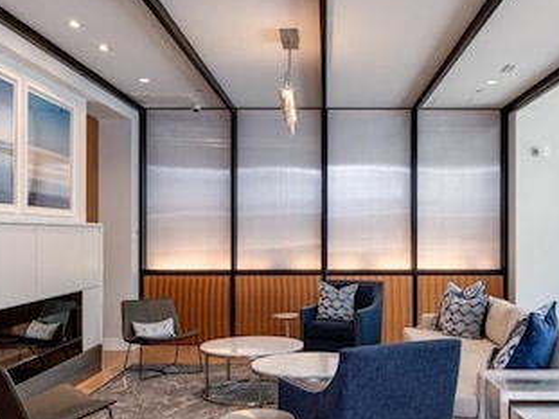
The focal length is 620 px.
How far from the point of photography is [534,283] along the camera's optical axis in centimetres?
693

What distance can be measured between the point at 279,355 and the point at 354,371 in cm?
157

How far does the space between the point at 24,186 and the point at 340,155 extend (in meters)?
3.70

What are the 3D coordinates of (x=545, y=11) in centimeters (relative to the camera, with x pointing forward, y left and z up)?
(421, -181, 133)

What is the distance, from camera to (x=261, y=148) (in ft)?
24.9

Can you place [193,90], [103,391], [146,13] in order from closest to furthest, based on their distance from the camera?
[146,13], [103,391], [193,90]

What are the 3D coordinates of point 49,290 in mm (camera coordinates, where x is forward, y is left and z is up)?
(5133, 1843, -661)

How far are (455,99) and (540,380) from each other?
418cm

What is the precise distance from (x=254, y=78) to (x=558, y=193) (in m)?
3.66

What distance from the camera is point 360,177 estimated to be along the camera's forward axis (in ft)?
24.5

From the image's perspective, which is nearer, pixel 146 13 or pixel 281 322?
pixel 146 13

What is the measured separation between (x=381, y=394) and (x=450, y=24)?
9.69ft

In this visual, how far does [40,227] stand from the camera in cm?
504

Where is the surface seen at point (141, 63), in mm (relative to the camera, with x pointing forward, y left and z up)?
(5831, 1239, 1306)

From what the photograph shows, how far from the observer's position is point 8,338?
14.9 ft

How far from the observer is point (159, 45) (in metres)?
5.31

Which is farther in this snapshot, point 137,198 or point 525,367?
point 137,198

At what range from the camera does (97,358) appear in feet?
20.3

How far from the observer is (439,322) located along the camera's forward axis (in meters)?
5.44

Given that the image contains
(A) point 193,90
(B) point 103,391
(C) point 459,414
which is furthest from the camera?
(A) point 193,90

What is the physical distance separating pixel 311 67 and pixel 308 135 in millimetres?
1683

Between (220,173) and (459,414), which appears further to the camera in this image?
(220,173)

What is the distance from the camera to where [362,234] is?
7.43m
